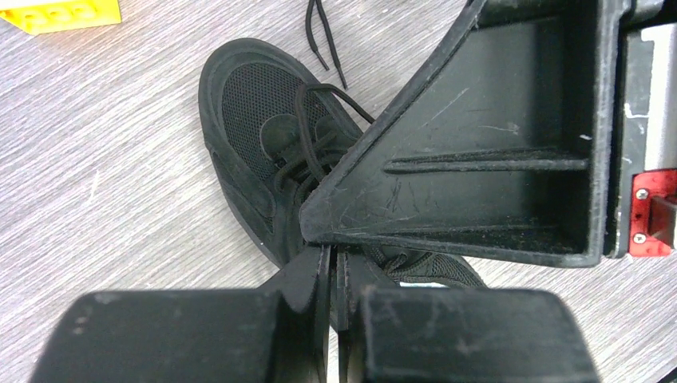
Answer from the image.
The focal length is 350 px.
Taking x as the pixel column, increasing rightward, which object would argmin over x return: the shoe near [280, 131] or the yellow toy block near [53, 16]? Return JSON.
Answer:
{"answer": "the yellow toy block"}
Would light from a torch held at the shoe near [280, 131] have to travel right or left across the picture to reach the yellow toy block near [53, 16]? Return JSON.
Answer:
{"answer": "left"}
